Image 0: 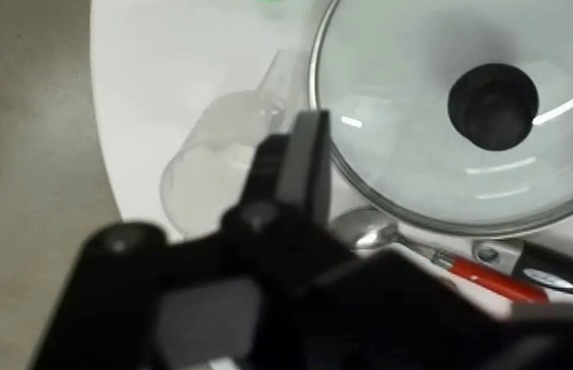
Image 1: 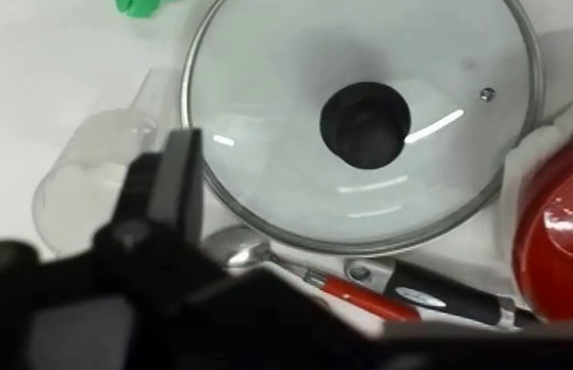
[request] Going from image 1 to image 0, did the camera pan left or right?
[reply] left
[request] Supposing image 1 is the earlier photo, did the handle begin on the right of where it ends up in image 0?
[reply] no
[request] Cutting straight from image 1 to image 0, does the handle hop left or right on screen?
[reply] right
